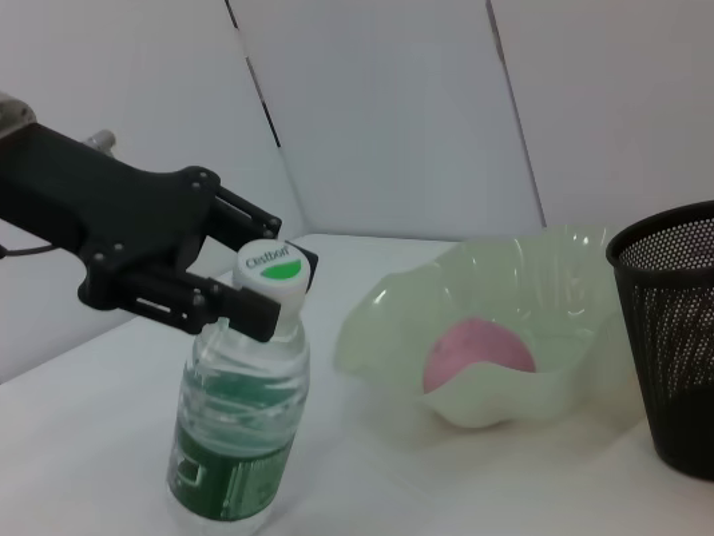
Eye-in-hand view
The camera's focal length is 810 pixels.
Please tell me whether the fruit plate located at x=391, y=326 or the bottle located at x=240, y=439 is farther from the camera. fruit plate
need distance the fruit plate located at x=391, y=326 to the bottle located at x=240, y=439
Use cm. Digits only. 19.7
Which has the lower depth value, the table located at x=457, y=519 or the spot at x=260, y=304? spot at x=260, y=304
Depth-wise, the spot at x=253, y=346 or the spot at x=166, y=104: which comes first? spot at x=253, y=346
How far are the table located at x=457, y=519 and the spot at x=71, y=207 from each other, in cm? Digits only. 22.9
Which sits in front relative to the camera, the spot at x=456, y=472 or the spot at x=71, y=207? spot at x=71, y=207
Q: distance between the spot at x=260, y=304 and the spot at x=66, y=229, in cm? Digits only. 8.3
